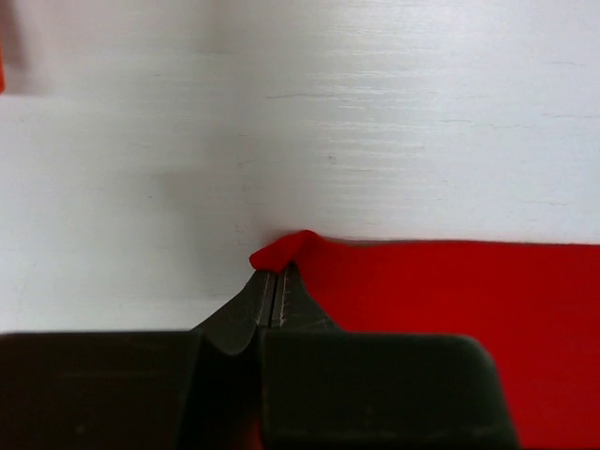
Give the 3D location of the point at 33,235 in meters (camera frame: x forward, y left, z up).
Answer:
(0.135, 0.096, -0.003)

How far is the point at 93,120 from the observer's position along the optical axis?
108 mm

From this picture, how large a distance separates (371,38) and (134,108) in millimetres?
69

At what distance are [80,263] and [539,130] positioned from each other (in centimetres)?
17.2

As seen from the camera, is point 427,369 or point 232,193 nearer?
point 427,369

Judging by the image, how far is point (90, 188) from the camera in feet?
0.404

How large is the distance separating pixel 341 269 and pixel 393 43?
84 millimetres

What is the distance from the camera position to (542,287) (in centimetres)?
15.2

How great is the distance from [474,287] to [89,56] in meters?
0.158

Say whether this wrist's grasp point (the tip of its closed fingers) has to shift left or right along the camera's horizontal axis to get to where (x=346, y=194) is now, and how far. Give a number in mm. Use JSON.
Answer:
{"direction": "right", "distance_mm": 24}

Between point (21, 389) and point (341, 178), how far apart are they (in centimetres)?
10.6

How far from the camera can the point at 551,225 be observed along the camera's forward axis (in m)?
0.142

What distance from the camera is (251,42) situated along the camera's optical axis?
96 millimetres

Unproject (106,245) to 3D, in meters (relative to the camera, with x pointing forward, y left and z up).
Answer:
(0.140, 0.071, -0.006)

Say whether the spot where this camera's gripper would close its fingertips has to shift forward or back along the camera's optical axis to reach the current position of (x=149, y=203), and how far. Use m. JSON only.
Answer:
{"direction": "back", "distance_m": 0.021}

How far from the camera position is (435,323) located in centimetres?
15.9

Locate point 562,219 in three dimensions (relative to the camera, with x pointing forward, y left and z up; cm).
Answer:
(14.1, -10.4, 0.3)

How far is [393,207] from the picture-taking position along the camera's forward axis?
0.134m

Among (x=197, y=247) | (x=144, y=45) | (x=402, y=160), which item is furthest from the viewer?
(x=197, y=247)

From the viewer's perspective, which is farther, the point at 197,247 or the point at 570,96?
the point at 197,247

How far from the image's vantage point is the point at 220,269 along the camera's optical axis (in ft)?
0.495

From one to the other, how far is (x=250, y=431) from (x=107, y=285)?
4.30 inches

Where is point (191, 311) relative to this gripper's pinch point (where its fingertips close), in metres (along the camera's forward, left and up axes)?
(0.019, 0.041, -0.021)

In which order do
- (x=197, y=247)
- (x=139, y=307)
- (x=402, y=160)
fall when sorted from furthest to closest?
(x=139, y=307)
(x=197, y=247)
(x=402, y=160)

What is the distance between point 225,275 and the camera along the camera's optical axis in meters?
0.153

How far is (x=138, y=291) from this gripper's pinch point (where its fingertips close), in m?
0.062

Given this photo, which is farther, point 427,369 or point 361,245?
point 361,245
